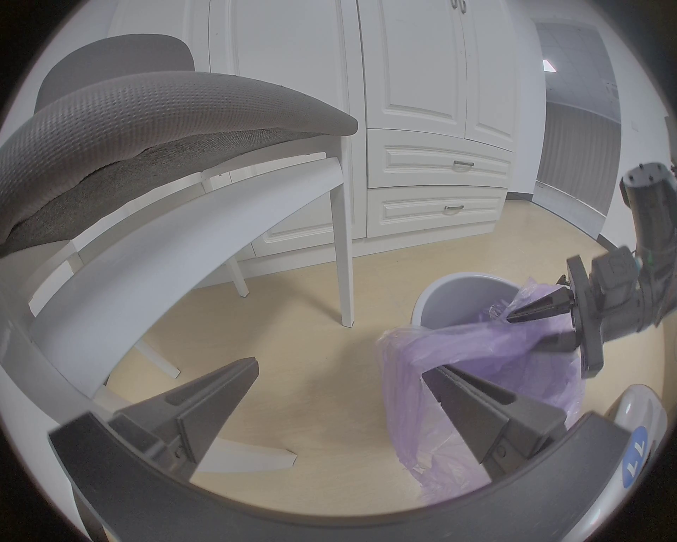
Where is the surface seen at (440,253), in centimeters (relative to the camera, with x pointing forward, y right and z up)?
(70.4, 43.0, 7.8)

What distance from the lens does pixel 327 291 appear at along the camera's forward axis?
0.574 meters

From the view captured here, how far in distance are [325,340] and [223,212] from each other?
402 millimetres

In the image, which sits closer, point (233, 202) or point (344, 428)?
point (233, 202)

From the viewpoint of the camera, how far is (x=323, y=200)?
54.9 cm

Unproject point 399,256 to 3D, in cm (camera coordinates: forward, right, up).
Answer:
(70.2, 24.3, 6.0)

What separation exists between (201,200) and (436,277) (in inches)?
25.97

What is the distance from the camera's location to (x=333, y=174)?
0.218m

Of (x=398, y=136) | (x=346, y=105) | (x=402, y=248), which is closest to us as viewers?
(x=346, y=105)

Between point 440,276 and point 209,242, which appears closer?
point 209,242

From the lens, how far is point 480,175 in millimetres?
591

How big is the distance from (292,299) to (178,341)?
1.291ft

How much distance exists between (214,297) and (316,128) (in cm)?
65.7

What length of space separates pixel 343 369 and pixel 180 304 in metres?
0.646

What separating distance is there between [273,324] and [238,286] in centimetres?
18.9

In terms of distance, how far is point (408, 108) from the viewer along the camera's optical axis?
417 millimetres

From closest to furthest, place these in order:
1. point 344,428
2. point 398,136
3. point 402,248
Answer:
point 344,428, point 398,136, point 402,248

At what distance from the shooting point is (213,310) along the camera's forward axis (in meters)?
0.528

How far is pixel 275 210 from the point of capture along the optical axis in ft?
0.419

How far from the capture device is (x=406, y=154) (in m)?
0.504

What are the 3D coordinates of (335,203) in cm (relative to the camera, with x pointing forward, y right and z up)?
(27.6, -0.5, 10.7)

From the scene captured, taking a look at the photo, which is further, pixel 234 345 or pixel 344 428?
pixel 234 345

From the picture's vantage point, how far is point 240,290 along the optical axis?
0.561m
